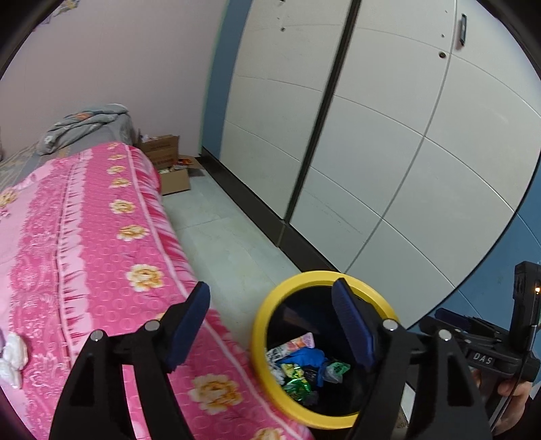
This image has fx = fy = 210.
What's the 3D distance the spot at (x=315, y=180) to the spot at (x=170, y=155)? Roughly is fine.

103 centimeters

Which object, the spot at (x=315, y=180) or the spot at (x=262, y=378), has more distance to the camera?

The spot at (x=315, y=180)

i need the depth for the spot at (x=137, y=118)
Roughly is fine.

113 centimeters

Which one is more in the foreground, the spot at (x=170, y=155) or the spot at (x=284, y=221)?

The spot at (x=284, y=221)

Tell me the distance from the viewpoint to the spot at (x=183, y=283). Roughly is fine.

27 centimeters

Along the viewing direction, how far away is the spot at (x=328, y=192)? Roughly is fine.

79 centimeters

